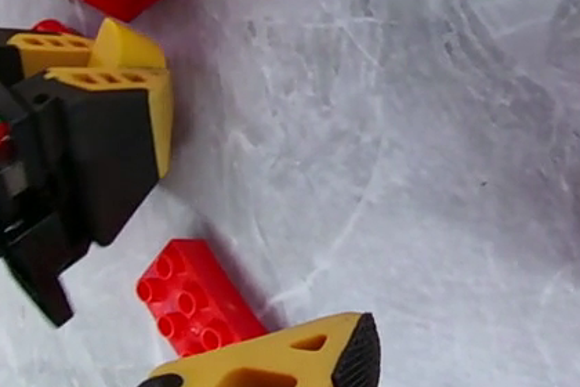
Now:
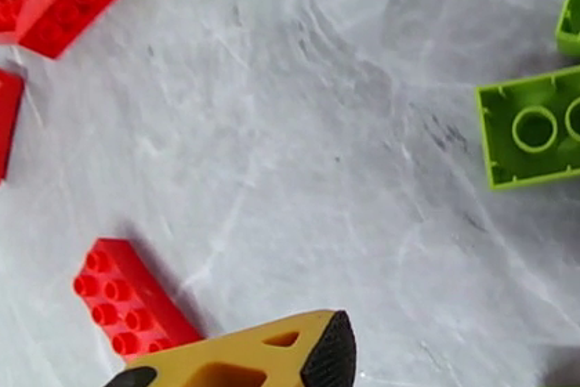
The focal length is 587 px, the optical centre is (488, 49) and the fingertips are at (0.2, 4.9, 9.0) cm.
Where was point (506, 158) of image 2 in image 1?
out of view
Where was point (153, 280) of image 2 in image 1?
[236, 291]
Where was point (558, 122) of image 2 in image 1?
out of view
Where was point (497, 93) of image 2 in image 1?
out of view
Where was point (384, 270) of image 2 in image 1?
[524, 309]
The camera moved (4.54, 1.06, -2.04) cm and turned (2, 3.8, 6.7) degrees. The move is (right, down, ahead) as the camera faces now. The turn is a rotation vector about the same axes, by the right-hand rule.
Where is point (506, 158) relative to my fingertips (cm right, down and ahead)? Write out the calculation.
Same point in image 1: out of view, so can't triangulate
Depth: about 17.5 cm
Right of the camera = (x - centre x) * depth / focal length = (506 - 488) * 17.5 / 587 = 0.5 cm
Down from the camera = (y - centre y) * depth / focal length = (158 - 49) * 17.5 / 587 = 3.2 cm
From the fingertips = (right, down, depth) - fingertips = (0.5, 3.2, 17.5) - (0.2, 4.9, 9.0) = (0.3, -1.7, 8.5) cm
Between the fingers? no
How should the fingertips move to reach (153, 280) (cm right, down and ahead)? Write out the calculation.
Same point in image 1: (236, 291)
Lens distortion: too large to triangulate
Depth: about 19.7 cm
Right of the camera: about -13.9 cm
Down from the camera: about 9.6 cm
From the fingertips = (right, down, depth) - fingertips = (-13.9, 9.6, 19.7) - (0.2, 4.9, 9.0) = (-14.1, 4.7, 10.7) cm
Between the fingers? no
